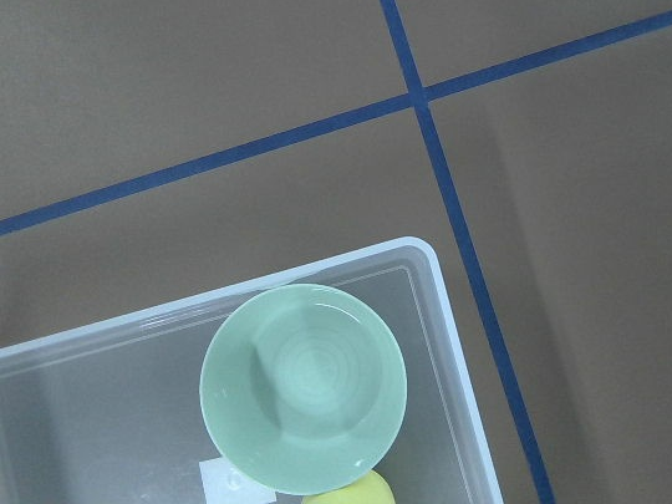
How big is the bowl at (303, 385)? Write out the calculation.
Actual span ≈ 12.1 cm
Edge pixels: (257, 481), (350, 295)
Apparent span = √((350 - 257)² + (481 - 295)²) = 208 px
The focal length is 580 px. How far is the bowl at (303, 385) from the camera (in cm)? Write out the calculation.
Depth = focal length · actual span / apparent span = 580 · 12.1 / 208 = 33.7 cm
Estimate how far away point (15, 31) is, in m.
0.399
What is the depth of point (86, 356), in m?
0.381
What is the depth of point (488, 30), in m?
0.396
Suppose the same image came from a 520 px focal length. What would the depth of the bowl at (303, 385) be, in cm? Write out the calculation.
Depth = focal length · actual span / apparent span = 520 · 12.1 / 208 = 30.2 cm
